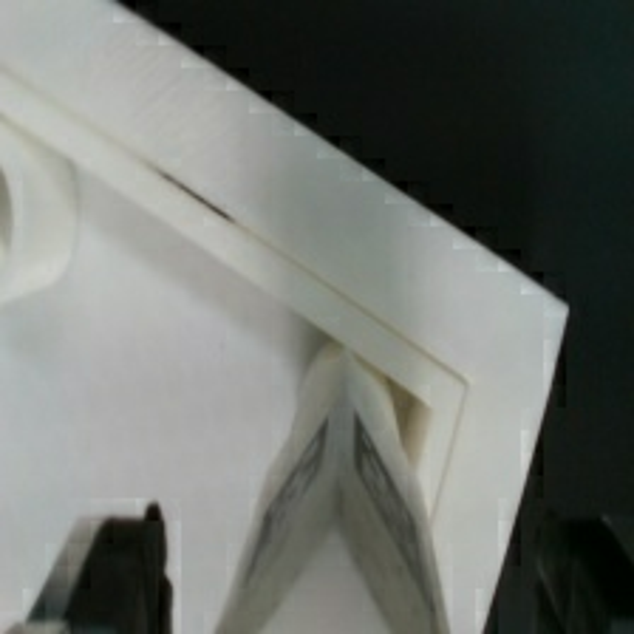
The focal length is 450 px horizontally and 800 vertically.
What's farther from the viewpoint: the spot at pixel <267, 454> or the spot at pixel <414, 375>? Format: JSON

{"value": "spot at pixel <267, 454>"}

How far back from the lens is the spot at pixel <176, 479>? (in cm) Format: JSON

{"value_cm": 15.5}

So which is further, the spot at pixel <230, 52> or the spot at pixel <91, 131>? Format: JSON

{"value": "spot at pixel <230, 52>"}

How far off is the spot at pixel <69, 148> from whoever took this picture? (in cm) Format: JSON

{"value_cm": 12.2}

